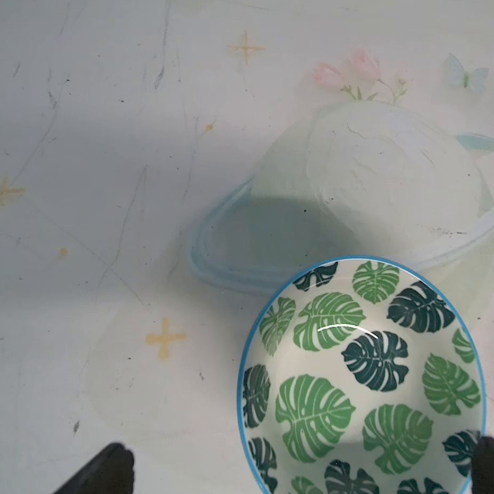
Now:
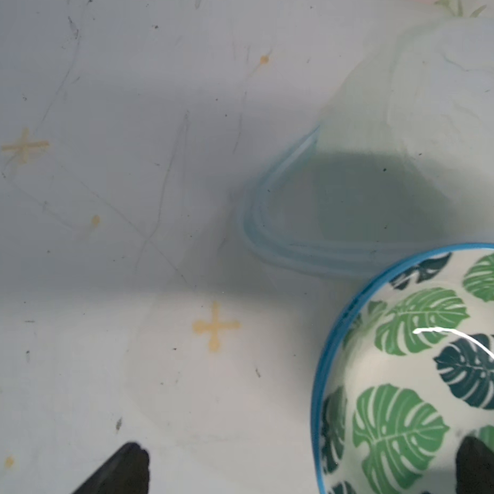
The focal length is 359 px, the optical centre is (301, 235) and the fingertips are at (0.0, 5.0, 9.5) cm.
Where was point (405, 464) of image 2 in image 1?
[320, 439]
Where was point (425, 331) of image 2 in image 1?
[332, 329]
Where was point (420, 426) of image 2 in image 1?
[332, 407]
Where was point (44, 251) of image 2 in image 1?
[15, 278]
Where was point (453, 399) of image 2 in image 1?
[357, 385]
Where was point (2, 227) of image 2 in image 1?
out of view
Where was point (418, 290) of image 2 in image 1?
[320, 293]
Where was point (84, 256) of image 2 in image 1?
[52, 282]
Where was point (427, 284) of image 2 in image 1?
[326, 288]
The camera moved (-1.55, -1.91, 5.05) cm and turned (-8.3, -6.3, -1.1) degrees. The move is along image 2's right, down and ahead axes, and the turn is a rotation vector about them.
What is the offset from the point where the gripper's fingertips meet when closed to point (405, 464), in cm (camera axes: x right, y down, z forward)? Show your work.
In image 1: (320, 439)
Lens distortion: small
Corrected for the turn = (320, 439) rotated by (8.3, 6.3, 1.1) degrees = (354, 377)
Parallax in y = 377 - 464 = -87 px
Pixels from centre = 377 - 235 = 142 px
Depth = (focal length × move down - pixels from centre × move ahead) / parallax = (359 × (-1.91) - 142 × 5.05) / (-87) = (-685.69 - 717.1) / (-87) = -1402.79 / (-87) = 16.1 cm
Right of the camera ≈ 4.7 cm
Down from the camera ≈ 9.6 cm
Offset = (right, down, depth) - fingertips = (4.7, 9.6, 16.1) - (0.0, 5.0, 9.5) = (4.7, 4.6, 6.6) cm
Between the fingers? no
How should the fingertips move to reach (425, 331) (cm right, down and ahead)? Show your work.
In image 1: (332, 329)
Lens distortion: small
Corrected for the turn = (332, 329) rotated by (8.3, 6.3, 1.1) degrees = (370, 277)
Parallax in x = 370 - 425 = -55 px
Pixels from centre = 370 - 301 = 69 px
Depth = (focal length × move right - pixels from centre × move ahead) / parallax = (359 × (-1.55) - 69 × 5.05) / (-55) = (-556.45 - 348.45) / (-55) = -904.9 / (-55) = 16.5 cm
Right of the camera ≈ 5.7 cm
Down from the camera ≈ 4.1 cm
Offset = (right, down, depth) - fingertips = (5.7, 4.1, 16.5) - (0.0, 5.0, 9.5) = (5.7, -0.9, 7.0) cm
Between the fingers? no
